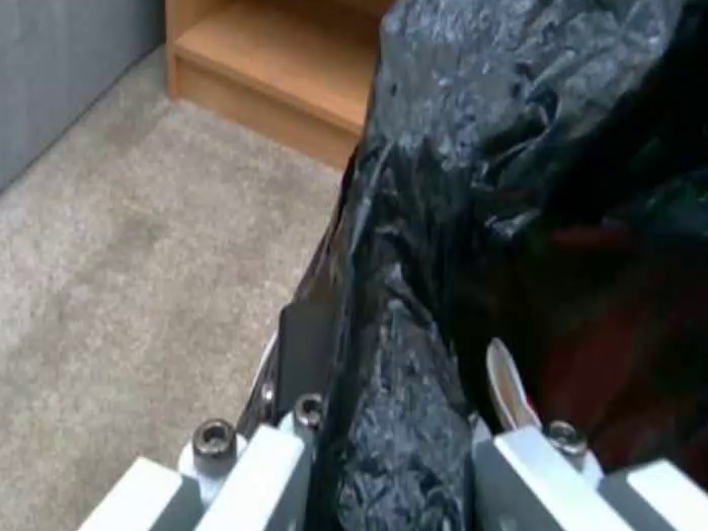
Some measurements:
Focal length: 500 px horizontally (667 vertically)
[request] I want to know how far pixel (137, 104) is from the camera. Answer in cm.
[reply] 67.0 cm.
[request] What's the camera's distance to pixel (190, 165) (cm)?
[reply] 62.7 cm.
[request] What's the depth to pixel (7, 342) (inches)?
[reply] 16.6 in.
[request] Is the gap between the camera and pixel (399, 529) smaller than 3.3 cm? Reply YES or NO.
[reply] NO.
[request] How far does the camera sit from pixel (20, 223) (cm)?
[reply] 50.2 cm.
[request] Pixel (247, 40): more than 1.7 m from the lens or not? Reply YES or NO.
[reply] NO.
